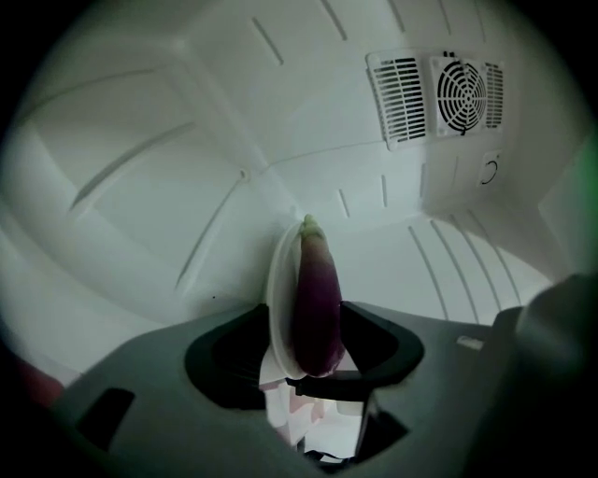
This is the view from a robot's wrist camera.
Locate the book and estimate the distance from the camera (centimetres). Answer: I can't spot any book.
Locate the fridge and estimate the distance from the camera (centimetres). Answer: [308, 122], 12.8 cm
